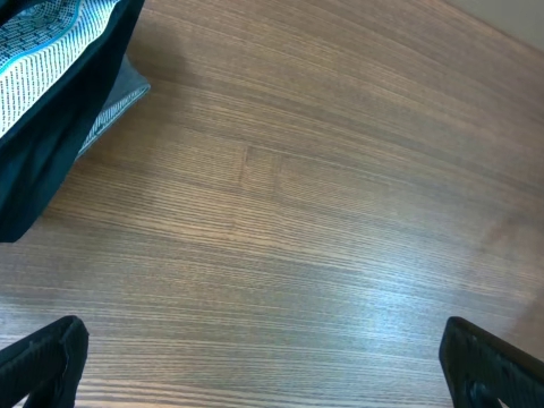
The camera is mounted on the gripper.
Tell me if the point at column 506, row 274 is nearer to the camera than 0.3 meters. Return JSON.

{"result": false}

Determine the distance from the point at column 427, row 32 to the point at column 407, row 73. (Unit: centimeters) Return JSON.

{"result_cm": 7.5}

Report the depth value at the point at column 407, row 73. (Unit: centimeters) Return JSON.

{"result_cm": 45.4}

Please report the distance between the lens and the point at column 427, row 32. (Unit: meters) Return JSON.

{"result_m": 0.478}

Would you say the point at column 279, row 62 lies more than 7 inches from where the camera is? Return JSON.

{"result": true}

